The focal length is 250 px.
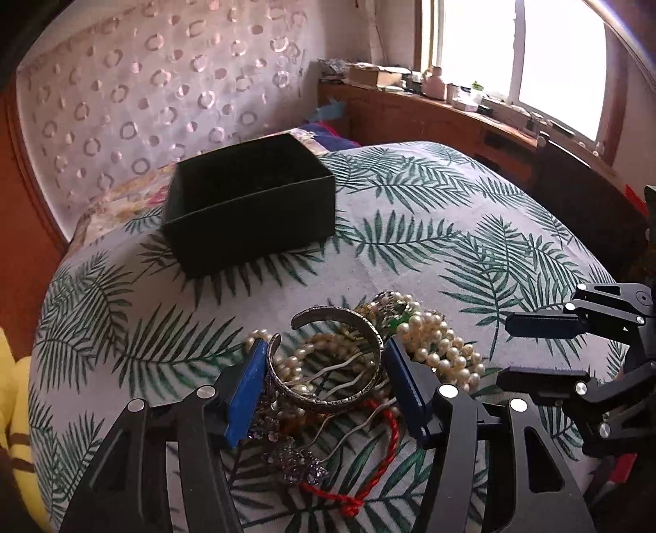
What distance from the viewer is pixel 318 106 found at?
1.876 m

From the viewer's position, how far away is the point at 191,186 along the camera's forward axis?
8.93 inches

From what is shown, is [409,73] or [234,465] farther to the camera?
[409,73]

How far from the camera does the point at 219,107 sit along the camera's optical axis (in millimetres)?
1469

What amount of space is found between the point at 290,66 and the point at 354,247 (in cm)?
215.0

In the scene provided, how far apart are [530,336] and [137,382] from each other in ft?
0.856

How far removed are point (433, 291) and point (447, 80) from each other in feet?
5.645

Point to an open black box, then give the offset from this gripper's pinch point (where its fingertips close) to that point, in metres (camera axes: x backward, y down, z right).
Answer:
[250,209], offset (-0.027, -0.081, -0.051)

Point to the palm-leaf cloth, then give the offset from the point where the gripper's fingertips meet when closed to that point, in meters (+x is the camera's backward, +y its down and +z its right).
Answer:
(472,254), offset (-0.065, -0.056, 0.127)

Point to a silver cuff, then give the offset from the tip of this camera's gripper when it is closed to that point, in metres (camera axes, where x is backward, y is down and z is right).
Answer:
[328,369], offset (-0.004, 0.016, 0.001)

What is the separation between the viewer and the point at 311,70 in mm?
1605

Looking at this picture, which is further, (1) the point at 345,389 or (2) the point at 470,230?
(2) the point at 470,230

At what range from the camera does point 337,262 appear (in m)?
0.190

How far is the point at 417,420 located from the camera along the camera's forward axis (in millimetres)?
70

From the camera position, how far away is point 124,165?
1294mm

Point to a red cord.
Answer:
[361,472]

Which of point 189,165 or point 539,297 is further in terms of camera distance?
point 189,165

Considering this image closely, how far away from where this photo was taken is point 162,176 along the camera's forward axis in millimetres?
993

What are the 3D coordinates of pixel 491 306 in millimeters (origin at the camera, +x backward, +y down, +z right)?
(-160, 21, 122)

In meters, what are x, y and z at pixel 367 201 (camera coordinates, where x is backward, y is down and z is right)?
(-0.246, -0.078, 0.040)

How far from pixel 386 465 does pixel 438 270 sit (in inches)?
5.62
